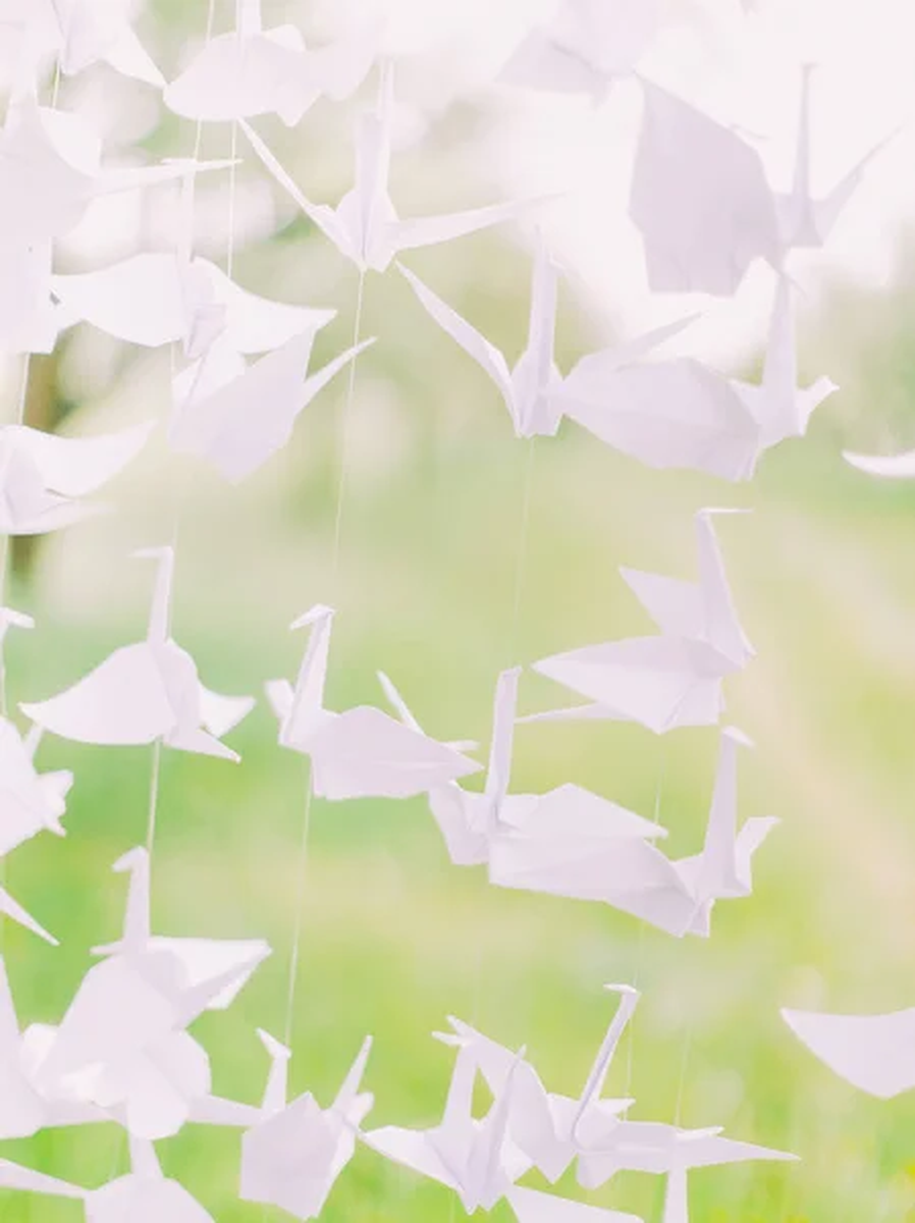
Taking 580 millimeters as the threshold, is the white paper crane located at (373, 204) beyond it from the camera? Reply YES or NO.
YES.

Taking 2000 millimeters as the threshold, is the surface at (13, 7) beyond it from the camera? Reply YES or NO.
NO.

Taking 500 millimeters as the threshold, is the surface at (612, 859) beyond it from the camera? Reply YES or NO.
YES.

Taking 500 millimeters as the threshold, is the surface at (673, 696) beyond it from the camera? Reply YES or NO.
YES.

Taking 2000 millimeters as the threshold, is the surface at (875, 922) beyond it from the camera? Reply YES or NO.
NO.

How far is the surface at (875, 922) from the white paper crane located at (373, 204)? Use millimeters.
649 millimeters.

